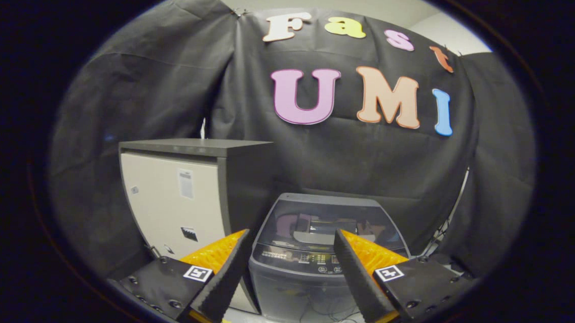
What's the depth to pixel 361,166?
approx. 67.9 cm
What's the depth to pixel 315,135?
approx. 70.2 cm
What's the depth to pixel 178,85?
approx. 46.4 cm
